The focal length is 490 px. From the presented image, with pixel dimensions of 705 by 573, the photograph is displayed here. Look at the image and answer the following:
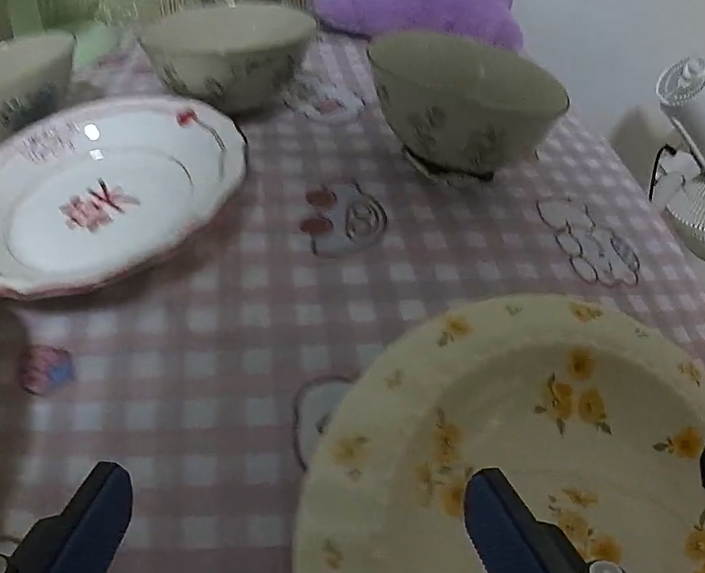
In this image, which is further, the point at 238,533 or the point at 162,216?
the point at 162,216

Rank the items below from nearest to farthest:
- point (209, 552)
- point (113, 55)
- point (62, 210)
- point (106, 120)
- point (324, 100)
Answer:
point (209, 552) → point (62, 210) → point (106, 120) → point (324, 100) → point (113, 55)

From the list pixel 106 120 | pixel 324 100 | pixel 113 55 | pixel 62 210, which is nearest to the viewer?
pixel 62 210

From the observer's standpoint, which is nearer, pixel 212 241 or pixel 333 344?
pixel 333 344

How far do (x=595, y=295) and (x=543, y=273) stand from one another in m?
0.034

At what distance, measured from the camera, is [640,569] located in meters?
0.145

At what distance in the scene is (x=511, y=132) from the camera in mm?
246

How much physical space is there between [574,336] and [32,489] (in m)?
0.229

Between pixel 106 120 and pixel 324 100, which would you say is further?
pixel 324 100

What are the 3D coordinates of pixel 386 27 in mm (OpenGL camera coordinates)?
(41, 271, -456)

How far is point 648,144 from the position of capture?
696mm

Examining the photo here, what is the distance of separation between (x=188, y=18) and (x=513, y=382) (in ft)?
1.131

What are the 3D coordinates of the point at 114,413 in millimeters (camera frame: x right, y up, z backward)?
(-96, -50, -175)

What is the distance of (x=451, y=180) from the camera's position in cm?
30.8

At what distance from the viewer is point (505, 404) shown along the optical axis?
183 mm

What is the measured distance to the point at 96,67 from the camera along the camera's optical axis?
408mm

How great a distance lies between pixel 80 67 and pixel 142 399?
0.398m

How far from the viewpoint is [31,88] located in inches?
9.92

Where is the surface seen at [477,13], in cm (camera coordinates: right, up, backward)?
(13.9, 29.2, -44.9)

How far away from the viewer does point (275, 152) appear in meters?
0.309

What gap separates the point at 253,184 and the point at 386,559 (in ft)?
0.728

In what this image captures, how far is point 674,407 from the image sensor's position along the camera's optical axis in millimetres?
175

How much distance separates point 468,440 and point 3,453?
0.189 metres
